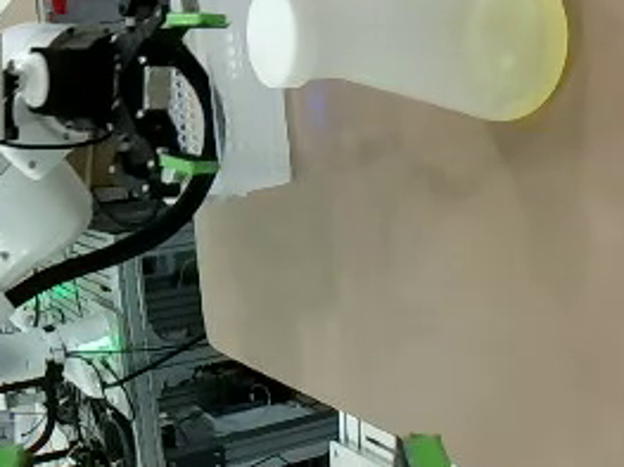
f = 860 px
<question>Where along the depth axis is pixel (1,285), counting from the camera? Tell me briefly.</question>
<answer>In this image, the depth of pixel (1,285) is roughly 71.1 centimetres.</answer>
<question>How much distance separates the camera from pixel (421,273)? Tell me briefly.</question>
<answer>From where the picture was taken, pixel (421,273) is about 62.9 centimetres away.</answer>
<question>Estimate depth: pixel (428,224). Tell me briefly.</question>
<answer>The z-distance from the camera to pixel (428,224) is 61.5 centimetres.</answer>
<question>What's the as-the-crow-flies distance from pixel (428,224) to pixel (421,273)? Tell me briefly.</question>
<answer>From pixel (428,224) to pixel (421,273) it is 3.9 centimetres.</answer>
